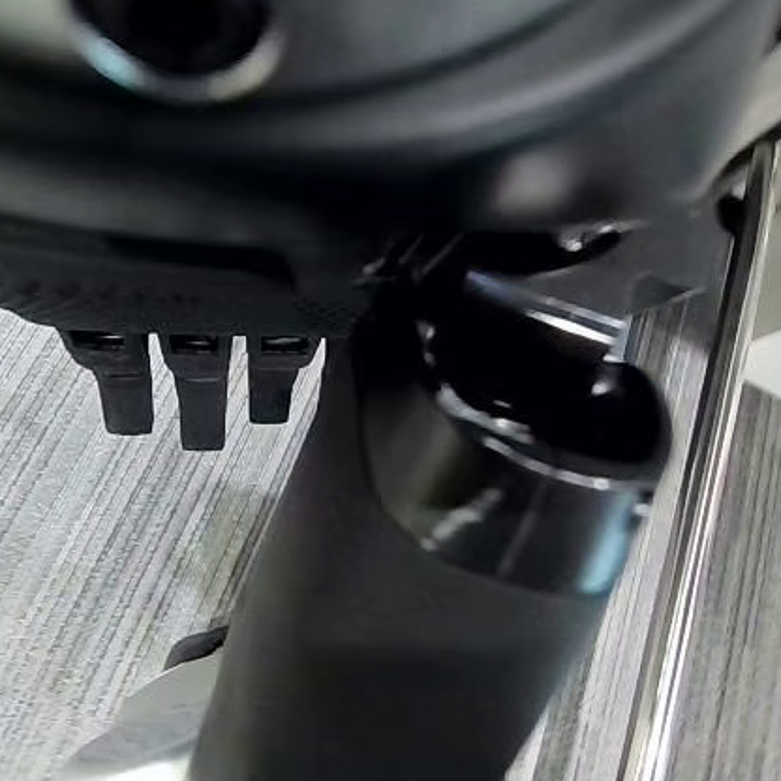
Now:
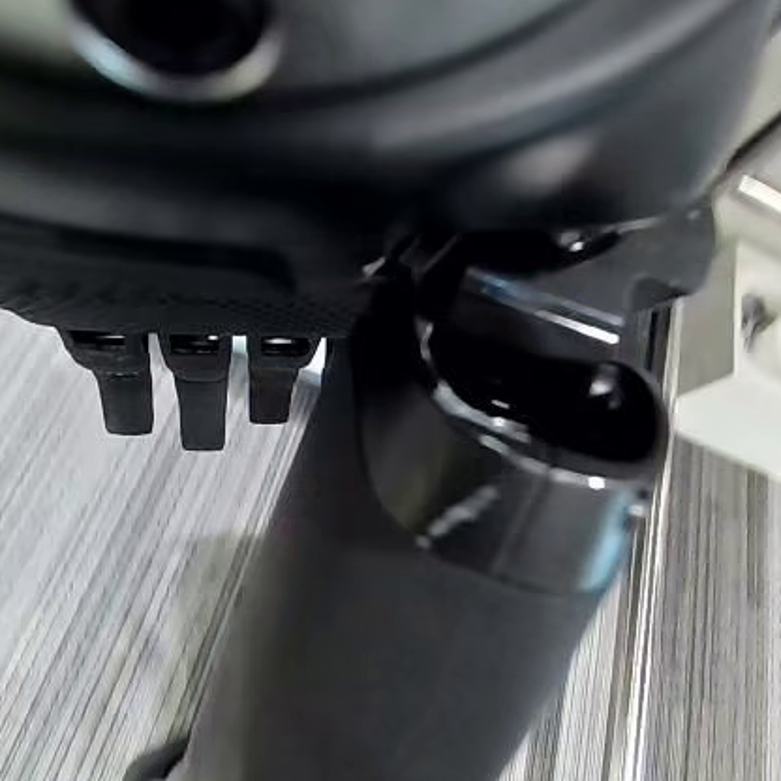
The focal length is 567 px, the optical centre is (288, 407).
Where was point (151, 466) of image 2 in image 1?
hidden
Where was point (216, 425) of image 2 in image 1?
on the gripper
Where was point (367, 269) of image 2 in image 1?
on the gripper
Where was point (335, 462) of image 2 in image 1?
on the gripper
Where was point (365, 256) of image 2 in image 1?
on the gripper
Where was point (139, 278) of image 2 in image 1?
on the gripper
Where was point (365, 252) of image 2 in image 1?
on the gripper
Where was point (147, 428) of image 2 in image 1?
on the gripper
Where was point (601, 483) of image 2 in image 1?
on the gripper
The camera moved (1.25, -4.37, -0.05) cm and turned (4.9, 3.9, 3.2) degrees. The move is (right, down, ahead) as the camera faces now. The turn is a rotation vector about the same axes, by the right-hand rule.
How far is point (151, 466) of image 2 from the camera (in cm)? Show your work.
In image 1: hidden, so can't triangulate
Depth: about 65.4 cm
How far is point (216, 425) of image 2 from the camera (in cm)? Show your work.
In image 1: it moves with the camera, so can't triangulate
Depth: about 18.1 cm
